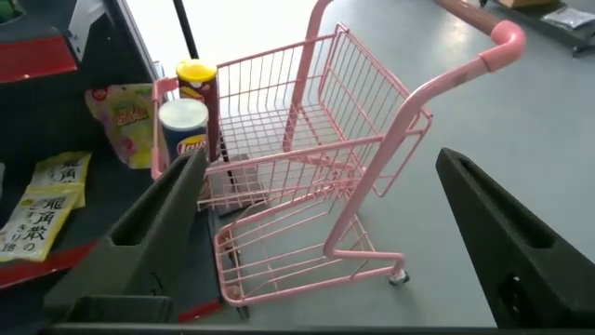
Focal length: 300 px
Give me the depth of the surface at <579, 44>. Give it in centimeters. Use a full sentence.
Looking through the camera, the surface at <579, 44> is about 216.9 centimeters away.
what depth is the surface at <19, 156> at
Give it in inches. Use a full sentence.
From the lens, the surface at <19, 156> is about 30.1 inches away.
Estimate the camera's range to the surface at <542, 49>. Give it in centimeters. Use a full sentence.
The surface at <542, 49> has a depth from the camera of 222.2 centimeters.
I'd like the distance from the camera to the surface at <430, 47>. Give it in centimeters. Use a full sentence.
The range from the camera to the surface at <430, 47> is 236.1 centimeters.
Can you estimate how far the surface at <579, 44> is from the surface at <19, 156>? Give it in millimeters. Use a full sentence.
The distance from the surface at <19, 156> to the surface at <579, 44> is 3180 millimeters.
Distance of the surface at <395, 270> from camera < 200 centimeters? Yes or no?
Yes
